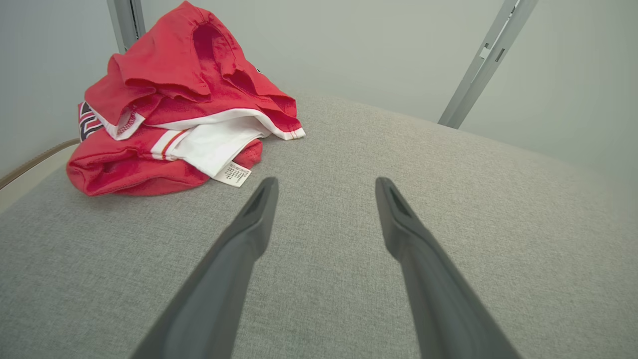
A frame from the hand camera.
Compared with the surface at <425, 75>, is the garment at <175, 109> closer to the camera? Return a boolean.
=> true
